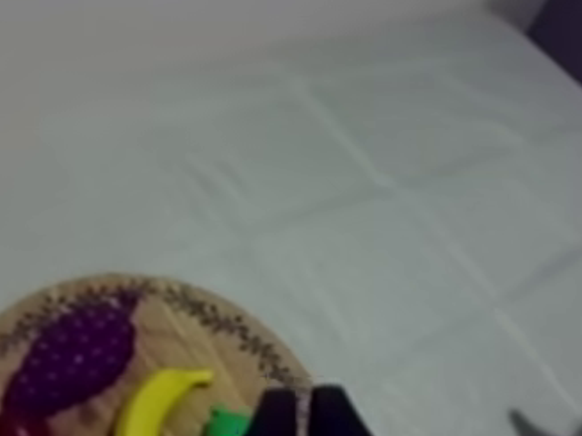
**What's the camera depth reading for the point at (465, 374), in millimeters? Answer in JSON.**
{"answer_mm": 668}

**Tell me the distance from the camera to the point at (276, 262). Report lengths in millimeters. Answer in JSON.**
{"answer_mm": 684}

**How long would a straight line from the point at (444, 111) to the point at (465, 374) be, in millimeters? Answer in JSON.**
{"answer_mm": 430}

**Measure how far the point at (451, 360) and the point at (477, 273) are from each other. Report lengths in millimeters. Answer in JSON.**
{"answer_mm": 135}

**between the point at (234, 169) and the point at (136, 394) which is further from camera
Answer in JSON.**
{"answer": "point at (234, 169)"}

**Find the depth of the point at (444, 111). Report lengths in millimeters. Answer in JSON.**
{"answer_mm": 962}

